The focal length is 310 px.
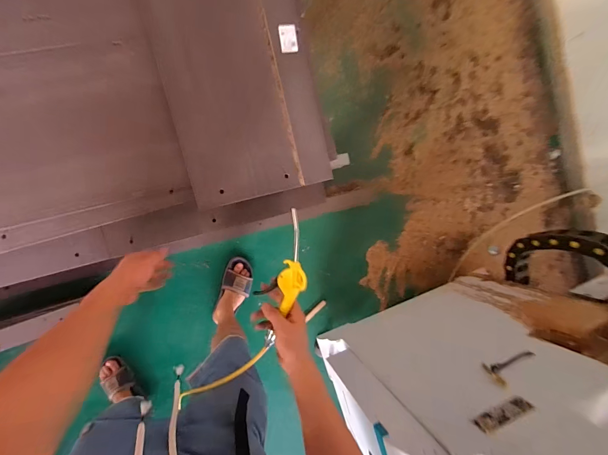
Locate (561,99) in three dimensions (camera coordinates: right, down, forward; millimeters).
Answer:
(1209, -598, 1552)

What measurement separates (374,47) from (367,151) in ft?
1.466

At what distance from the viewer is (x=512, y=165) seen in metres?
1.632

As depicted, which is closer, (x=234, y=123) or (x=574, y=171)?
(x=234, y=123)

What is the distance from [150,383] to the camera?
1.225 m

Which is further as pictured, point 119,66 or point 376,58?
point 376,58

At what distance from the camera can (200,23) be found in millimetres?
756

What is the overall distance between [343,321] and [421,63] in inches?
48.79

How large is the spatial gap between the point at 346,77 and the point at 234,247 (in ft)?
2.970

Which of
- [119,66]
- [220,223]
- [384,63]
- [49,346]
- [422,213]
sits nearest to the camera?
[49,346]

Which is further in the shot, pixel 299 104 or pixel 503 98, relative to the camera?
pixel 503 98

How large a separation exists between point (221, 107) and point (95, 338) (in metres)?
0.572

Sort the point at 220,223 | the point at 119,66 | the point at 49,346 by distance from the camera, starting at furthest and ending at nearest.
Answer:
the point at 220,223 → the point at 119,66 → the point at 49,346

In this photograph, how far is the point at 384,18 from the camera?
57.22 inches

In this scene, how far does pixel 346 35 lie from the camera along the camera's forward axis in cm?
143.0

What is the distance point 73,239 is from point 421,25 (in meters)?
1.618

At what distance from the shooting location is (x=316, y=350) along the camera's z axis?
1.358 metres

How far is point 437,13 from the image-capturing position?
4.940ft

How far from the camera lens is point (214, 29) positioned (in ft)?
2.509

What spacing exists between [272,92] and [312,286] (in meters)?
0.870

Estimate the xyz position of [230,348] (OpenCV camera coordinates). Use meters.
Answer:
(-0.199, 0.326, 0.819)

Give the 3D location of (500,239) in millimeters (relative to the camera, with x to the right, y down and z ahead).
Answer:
(1029, 69, 1687)

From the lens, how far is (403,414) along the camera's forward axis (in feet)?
2.565
